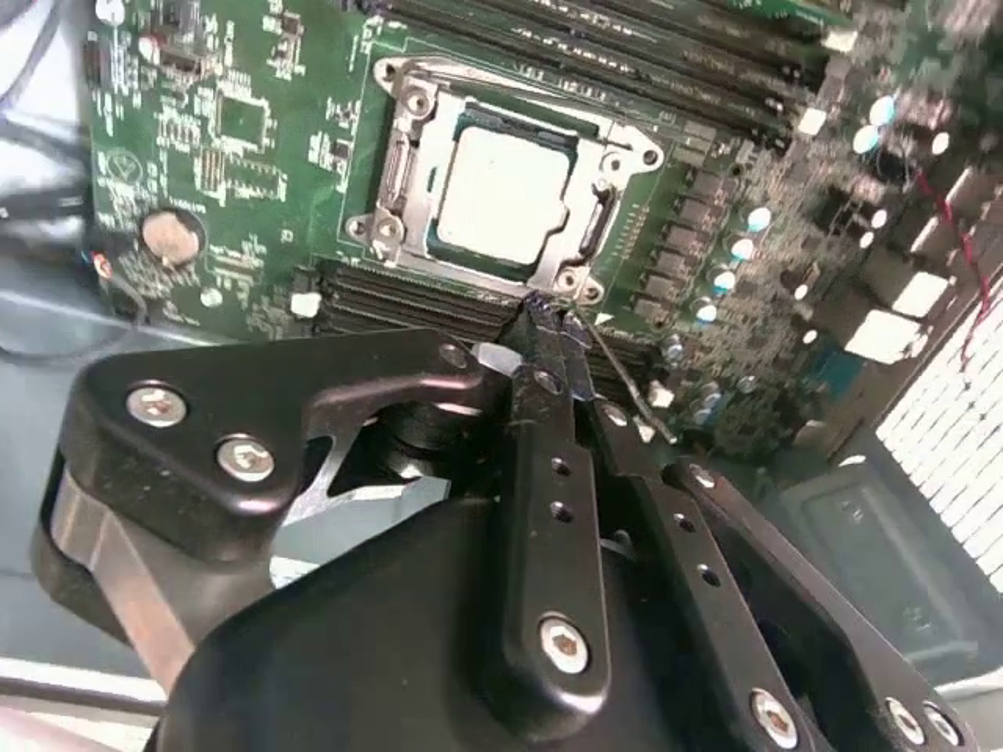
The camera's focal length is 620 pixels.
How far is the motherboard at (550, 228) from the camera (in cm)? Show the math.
Physical span: about 31.0 cm
Opposite edges: (97, 228), (947, 228)
Span in pixels = 947 - 97 = 850 px
Distance = focal length * physical span / span in pixels = 620 * 31.0 / 850 = 22.6 cm
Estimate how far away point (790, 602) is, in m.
0.094
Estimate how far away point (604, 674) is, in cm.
6.1
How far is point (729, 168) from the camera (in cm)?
22.0
